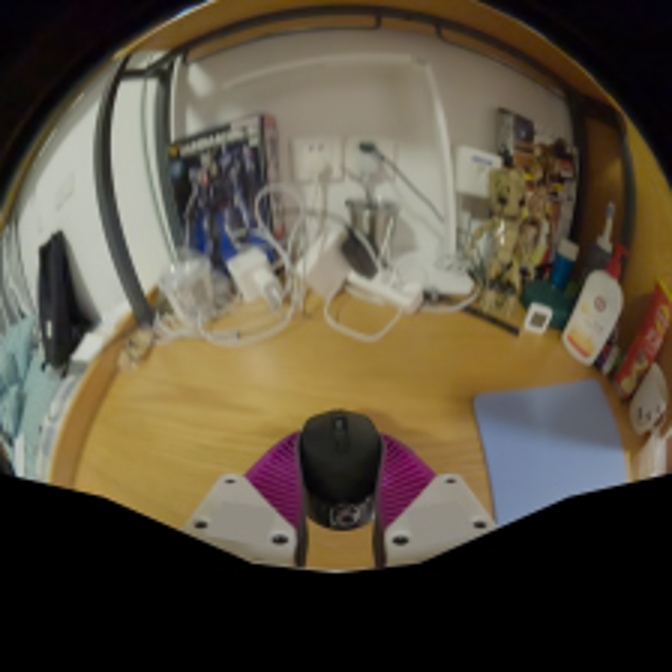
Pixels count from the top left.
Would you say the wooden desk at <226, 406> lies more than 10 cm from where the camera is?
Yes.

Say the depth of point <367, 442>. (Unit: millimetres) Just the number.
127

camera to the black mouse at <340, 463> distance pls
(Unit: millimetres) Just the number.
114

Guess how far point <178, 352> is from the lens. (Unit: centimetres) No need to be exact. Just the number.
34

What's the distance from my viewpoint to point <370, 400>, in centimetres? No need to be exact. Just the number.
27

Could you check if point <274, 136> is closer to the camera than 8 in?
No.

